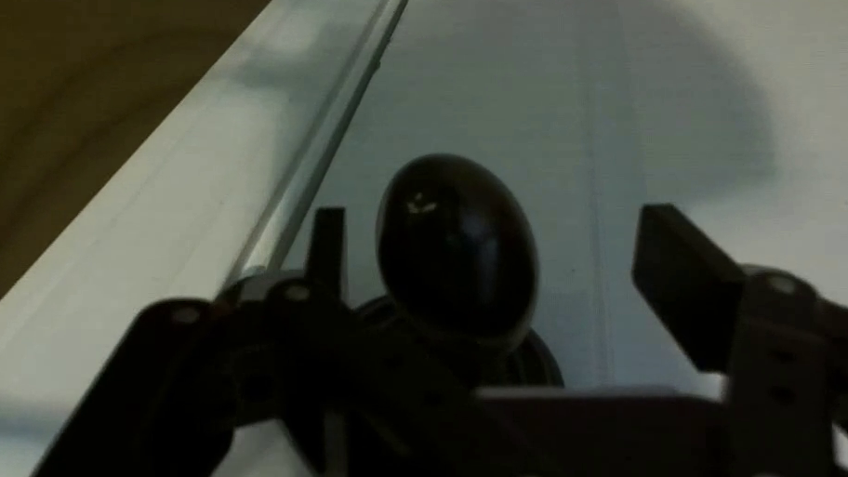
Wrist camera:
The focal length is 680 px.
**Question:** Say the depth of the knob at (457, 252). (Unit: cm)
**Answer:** roughly 15 cm

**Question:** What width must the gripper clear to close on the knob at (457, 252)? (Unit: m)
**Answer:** roughly 0.04 m

